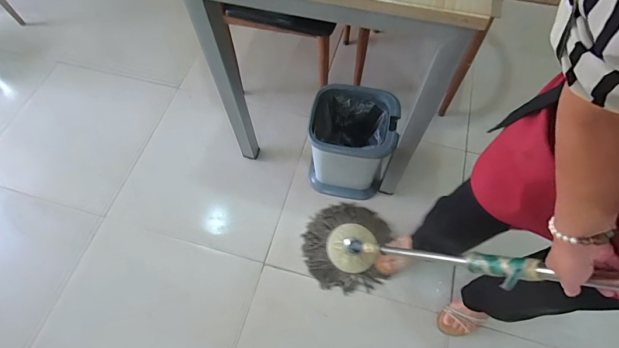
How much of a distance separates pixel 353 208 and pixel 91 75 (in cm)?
129.7

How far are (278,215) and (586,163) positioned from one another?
0.95 m

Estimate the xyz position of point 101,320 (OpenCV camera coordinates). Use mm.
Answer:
(-641, 452, 1065)

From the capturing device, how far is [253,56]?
1329mm

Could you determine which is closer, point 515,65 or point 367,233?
point 367,233

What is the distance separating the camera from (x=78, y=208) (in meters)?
1.18

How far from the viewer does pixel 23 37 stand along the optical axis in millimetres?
1608

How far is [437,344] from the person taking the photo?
1028mm

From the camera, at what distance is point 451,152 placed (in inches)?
51.88

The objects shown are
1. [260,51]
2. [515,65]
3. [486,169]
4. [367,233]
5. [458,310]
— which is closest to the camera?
[486,169]

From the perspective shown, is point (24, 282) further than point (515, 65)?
No

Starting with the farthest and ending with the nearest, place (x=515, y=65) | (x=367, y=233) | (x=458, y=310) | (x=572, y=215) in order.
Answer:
(x=515, y=65) → (x=367, y=233) → (x=458, y=310) → (x=572, y=215)

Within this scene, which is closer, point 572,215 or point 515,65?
point 572,215

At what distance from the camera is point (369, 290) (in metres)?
1.08

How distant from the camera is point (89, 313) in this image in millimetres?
1073

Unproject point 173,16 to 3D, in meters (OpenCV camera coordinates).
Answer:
(-0.706, -0.821, 1.798)

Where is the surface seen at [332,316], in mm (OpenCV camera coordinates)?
(70, 435, 1054)

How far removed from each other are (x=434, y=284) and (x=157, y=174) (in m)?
1.03

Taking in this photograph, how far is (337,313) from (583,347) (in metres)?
0.72

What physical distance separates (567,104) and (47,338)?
1378 mm

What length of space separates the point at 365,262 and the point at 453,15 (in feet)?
2.50

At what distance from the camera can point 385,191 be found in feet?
3.93

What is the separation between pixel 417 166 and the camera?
1.33 m
